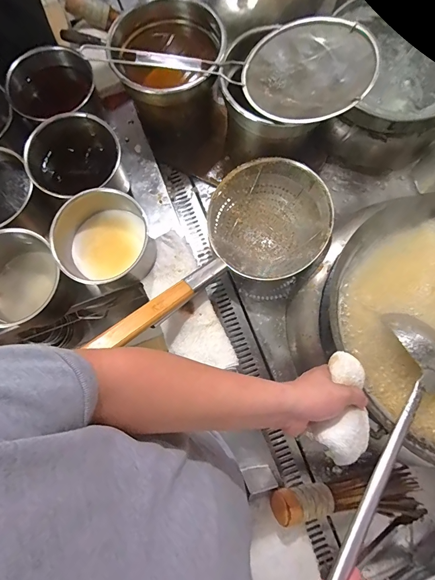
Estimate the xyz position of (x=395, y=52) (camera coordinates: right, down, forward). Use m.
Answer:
(0.383, -0.509, 0.683)

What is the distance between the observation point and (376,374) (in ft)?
1.673

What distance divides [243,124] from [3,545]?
2.298ft

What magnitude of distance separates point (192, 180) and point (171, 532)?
0.703 meters

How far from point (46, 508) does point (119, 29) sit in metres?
0.793

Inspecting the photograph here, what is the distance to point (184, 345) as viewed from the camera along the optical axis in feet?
2.021

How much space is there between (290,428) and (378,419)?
0.174 m

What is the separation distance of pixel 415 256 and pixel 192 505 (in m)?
0.517

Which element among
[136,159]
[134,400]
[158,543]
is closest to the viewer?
[158,543]

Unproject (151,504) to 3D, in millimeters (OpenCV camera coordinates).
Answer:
(-57, 186, 276)

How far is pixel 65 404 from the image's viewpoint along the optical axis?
0.244m

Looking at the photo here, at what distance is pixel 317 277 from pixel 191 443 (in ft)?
1.346

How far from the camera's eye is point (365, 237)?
550 mm

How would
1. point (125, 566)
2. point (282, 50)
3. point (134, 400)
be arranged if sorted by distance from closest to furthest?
point (125, 566) < point (134, 400) < point (282, 50)

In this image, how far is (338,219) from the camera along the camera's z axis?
76.6 cm

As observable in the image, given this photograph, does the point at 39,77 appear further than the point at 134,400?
Yes

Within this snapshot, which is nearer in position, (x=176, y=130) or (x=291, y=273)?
(x=291, y=273)

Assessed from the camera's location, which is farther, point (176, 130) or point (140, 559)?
point (176, 130)

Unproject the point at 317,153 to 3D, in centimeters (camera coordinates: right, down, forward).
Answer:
(24.4, -33.4, 77.5)

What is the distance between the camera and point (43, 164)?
2.107 ft

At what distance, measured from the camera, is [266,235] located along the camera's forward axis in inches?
28.46

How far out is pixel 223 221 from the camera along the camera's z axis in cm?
72.0

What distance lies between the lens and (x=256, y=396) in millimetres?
361
